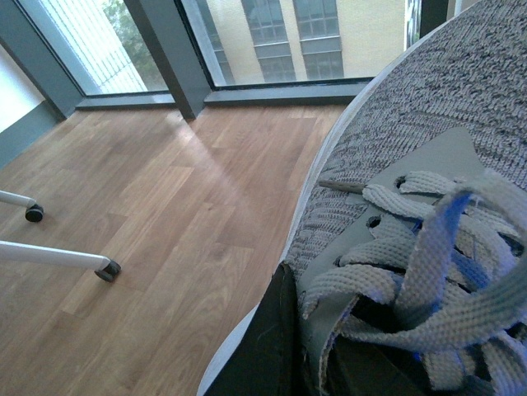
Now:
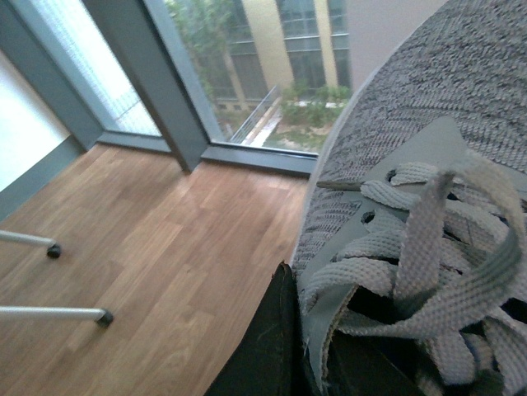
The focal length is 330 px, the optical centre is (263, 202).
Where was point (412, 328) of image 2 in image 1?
on the gripper
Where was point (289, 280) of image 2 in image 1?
on the gripper
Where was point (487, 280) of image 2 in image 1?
on the gripper
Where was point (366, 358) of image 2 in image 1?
on the gripper
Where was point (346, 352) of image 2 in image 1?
on the gripper
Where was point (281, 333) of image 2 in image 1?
on the gripper
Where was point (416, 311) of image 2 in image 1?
on the gripper
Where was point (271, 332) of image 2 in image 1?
on the gripper
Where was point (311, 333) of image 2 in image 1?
on the gripper
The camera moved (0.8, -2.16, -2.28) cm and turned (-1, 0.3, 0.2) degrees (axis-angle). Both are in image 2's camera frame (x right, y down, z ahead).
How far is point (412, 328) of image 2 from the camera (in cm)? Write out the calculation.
In image 1: it moves with the camera, so can't triangulate
Depth by eye ≈ 6.1 cm
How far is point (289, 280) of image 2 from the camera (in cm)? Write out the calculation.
In image 1: it moves with the camera, so can't triangulate
Depth by eye ≈ 8.5 cm
